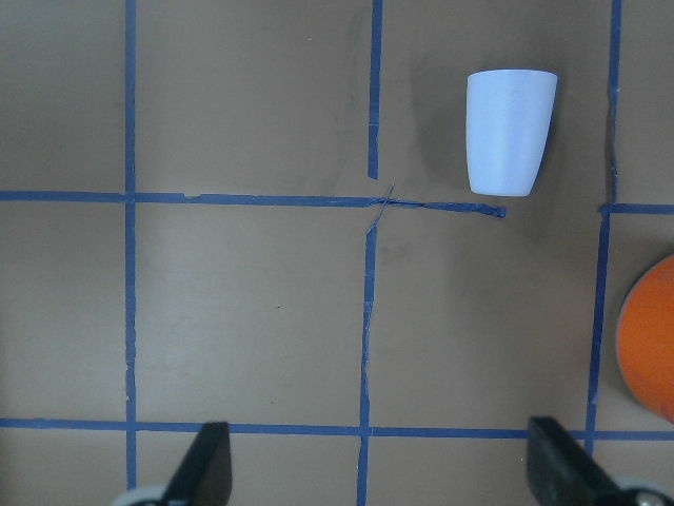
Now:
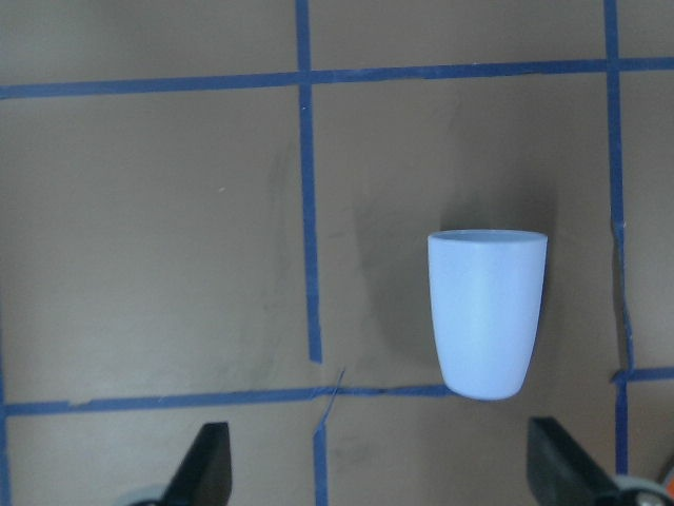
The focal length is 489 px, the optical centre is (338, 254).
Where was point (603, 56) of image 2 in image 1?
out of view
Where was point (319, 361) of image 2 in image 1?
[375, 177]
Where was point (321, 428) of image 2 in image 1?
[373, 229]
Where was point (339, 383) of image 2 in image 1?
[389, 195]
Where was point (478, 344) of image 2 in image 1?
[500, 149]
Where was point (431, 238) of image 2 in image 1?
[470, 76]
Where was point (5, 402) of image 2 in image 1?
[135, 190]
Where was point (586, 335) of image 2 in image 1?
[581, 174]
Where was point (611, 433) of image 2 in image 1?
[595, 252]
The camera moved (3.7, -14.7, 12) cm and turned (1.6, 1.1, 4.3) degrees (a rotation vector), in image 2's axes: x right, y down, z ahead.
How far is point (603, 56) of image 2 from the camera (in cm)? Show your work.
In image 1: out of view, so can't triangulate
Estimated depth ≈ 36.9 cm
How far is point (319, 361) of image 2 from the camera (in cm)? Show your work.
In image 1: (375, 177)
Lens distortion: small
Corrected for the turn = (375, 177) rotated by (-1.6, -1.1, -4.3) degrees = (360, 189)
Parallax in y = 189 - 361 = -172 px
Pixels from centre = 189 - 254 = -65 px
Depth = (focal length × move down - pixels from centre × move ahead) / parallax = (489 × (-14.7) - (-65) × 12) / (-172) = (-7188.3 - (-780)) / (-172) = -6408.3 / (-172) = 37.3 cm
